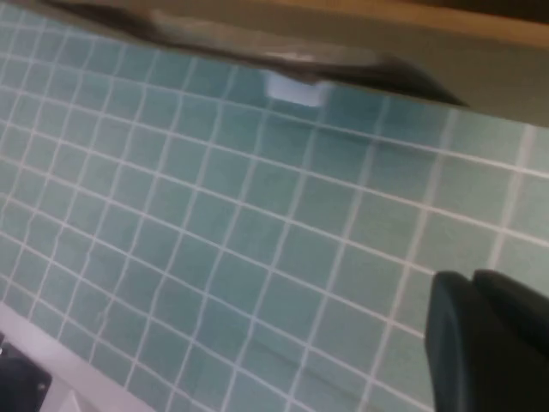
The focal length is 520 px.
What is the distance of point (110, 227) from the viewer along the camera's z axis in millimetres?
492

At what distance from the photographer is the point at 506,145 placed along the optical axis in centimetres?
33.8

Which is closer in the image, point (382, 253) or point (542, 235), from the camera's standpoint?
point (542, 235)

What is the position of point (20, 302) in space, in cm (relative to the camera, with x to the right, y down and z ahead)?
(-24.9, 9.2, 52.8)

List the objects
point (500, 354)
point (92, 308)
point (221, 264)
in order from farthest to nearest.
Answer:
point (92, 308)
point (221, 264)
point (500, 354)

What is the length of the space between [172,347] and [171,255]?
7.7cm

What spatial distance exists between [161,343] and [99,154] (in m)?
0.204

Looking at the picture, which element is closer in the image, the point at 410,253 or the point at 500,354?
the point at 500,354

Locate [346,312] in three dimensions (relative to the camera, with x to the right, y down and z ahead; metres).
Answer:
(0.056, 0.071, 0.365)

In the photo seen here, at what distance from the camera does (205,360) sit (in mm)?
411

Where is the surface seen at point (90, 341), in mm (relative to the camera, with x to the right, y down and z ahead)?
(-160, 117, 472)

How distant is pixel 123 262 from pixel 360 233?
0.739 ft

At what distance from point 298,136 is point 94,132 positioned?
233 mm

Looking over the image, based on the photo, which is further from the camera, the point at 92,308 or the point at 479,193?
the point at 92,308

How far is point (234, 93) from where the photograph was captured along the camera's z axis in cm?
45.4

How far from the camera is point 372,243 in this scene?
0.367 m

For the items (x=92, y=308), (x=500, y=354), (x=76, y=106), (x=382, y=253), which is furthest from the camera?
(x=76, y=106)

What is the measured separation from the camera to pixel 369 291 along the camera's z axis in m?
0.361

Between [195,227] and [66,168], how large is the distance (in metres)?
0.183

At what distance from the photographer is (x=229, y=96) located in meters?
0.456

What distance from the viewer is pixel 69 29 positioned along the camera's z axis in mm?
584

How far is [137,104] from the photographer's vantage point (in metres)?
0.509

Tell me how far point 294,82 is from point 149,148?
155 mm
